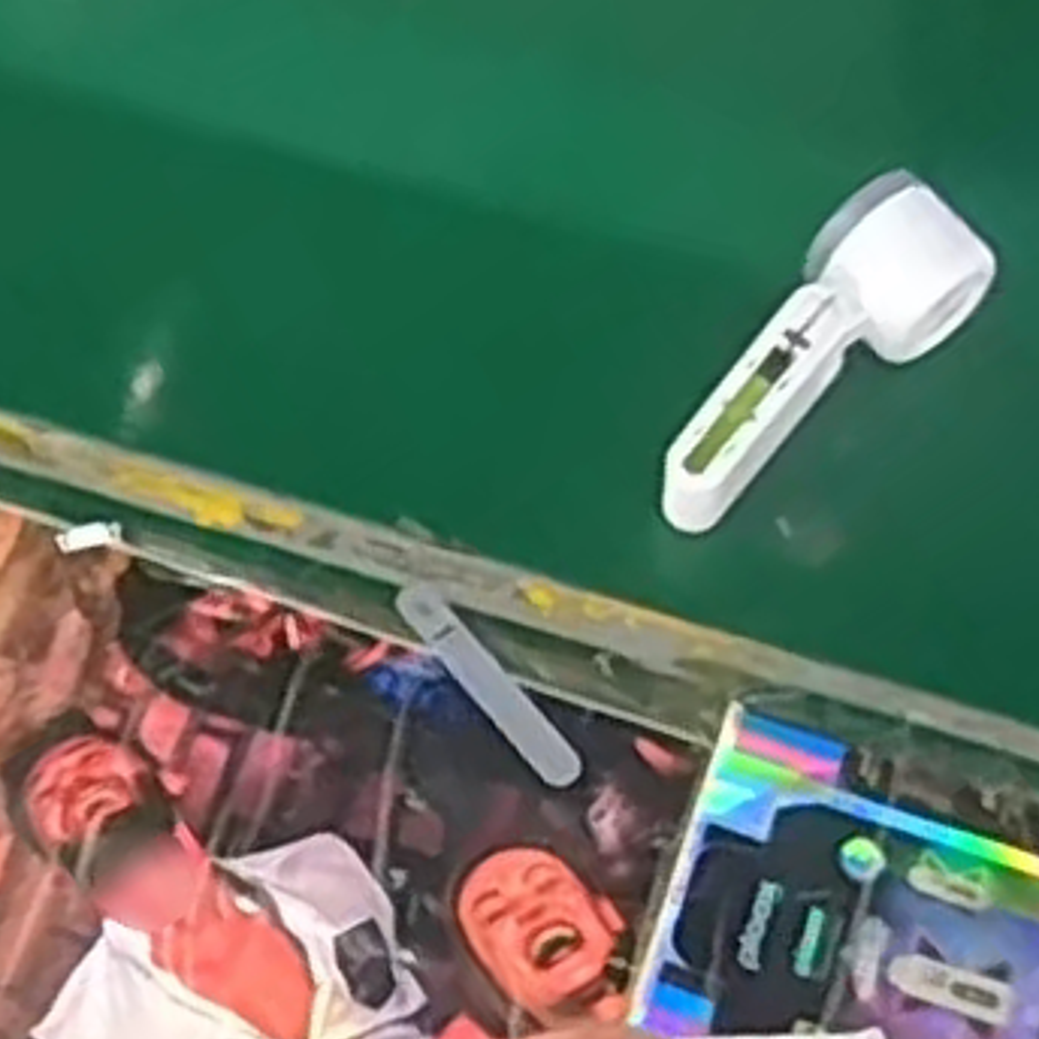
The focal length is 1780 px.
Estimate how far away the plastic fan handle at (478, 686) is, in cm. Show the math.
Edge pixels: (403, 586), (575, 784)
True size: about 9.6 cm
Size in pixels = sqrt((575 - 403)^2 + (784 - 586)^2) = 262 px
Depth = focal length * true size / size in pixels = 1780 * 9.6 / 262 = 65.2 cm
